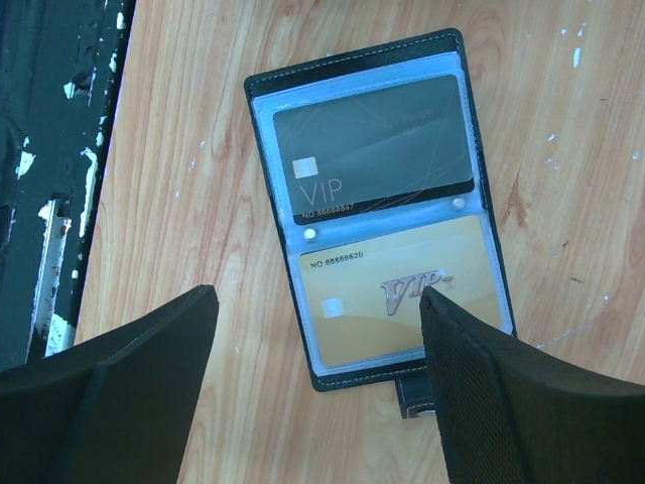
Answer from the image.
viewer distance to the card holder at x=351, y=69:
20 centimeters
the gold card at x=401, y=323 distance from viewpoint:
20 centimeters
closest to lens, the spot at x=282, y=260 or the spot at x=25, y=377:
the spot at x=25, y=377
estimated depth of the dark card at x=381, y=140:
20 centimeters
